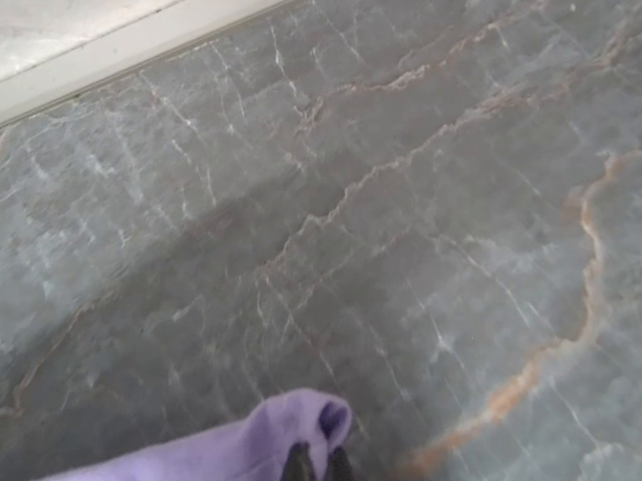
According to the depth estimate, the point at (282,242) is 16.8 cm from the camera.
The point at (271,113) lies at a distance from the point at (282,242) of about 4.8 cm.
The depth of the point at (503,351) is 15.3 cm.
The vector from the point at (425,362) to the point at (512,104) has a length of 9.2 cm.
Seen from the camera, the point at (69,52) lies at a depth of 19.8 cm.
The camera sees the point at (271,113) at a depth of 17.2 cm.
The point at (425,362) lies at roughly 15.7 cm from the camera.
